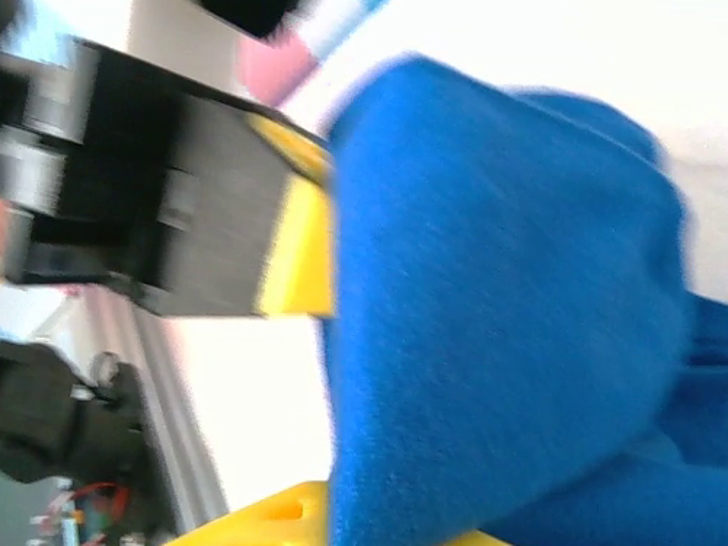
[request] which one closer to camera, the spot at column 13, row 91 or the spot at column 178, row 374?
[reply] The spot at column 13, row 91.
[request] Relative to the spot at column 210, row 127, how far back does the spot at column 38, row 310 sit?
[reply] Roughly 0.548 m.
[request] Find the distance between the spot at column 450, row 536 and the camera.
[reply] Roughly 0.070 m.
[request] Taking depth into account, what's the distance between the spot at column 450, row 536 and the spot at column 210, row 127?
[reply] Roughly 0.113 m.
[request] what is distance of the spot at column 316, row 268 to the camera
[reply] Roughly 0.132 m.
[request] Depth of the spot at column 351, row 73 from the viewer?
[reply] Roughly 0.607 m.
